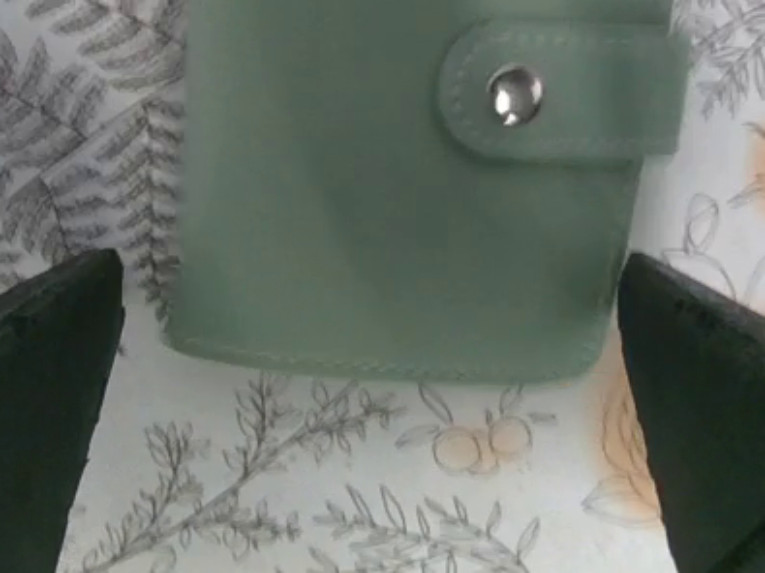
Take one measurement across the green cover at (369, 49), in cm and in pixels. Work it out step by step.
Real span ≈ 8.2 cm
Edge pixels: (189, 36), (685, 74)
Span in pixels = √((685 - 189)² + (74 - 36)²) = 497 px
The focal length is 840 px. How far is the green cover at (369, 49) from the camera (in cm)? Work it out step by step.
Depth = focal length · real span / span in pixels = 840 · 8.2 / 497 = 13.9 cm
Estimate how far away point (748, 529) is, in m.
0.096
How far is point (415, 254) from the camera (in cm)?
14.1
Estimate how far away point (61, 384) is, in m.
0.121
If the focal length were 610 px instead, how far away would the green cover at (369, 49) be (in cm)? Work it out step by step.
Depth = focal length · real span / span in pixels = 610 · 8.2 / 497 = 10.1 cm
